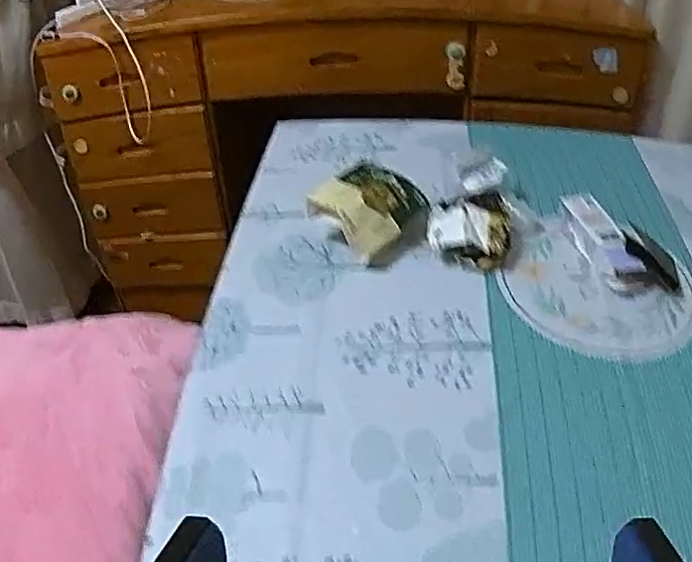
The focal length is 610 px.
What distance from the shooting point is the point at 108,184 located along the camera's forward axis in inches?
49.58

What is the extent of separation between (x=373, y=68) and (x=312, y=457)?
2.751ft

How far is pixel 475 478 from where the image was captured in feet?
1.322

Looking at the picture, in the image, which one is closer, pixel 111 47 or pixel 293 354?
pixel 293 354

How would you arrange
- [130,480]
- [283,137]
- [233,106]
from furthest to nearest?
[233,106], [283,137], [130,480]

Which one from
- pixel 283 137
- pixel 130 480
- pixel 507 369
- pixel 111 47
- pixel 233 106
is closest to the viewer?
pixel 507 369

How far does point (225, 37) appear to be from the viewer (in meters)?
1.049

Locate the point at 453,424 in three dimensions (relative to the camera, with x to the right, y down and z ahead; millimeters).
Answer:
(79, 105, 438)

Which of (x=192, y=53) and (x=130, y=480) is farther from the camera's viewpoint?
(x=192, y=53)

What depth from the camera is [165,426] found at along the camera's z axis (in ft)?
1.954

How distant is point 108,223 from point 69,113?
0.291 m

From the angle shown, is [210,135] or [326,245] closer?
[326,245]

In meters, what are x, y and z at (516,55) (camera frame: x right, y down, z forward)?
(0.299, -0.422, 1.039)

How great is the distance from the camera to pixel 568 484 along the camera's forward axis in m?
0.394

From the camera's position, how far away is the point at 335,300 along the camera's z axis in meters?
0.545

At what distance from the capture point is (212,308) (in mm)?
549

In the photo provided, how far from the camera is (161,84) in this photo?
110.3cm

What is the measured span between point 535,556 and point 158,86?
1.055 metres

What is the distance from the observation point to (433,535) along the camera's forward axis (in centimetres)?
37.2

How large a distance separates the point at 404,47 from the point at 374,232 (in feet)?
2.058

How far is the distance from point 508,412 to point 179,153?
96.7 centimetres

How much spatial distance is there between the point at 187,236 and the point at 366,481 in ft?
3.454

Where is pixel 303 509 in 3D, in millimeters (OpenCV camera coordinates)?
(-31, 153, 393)
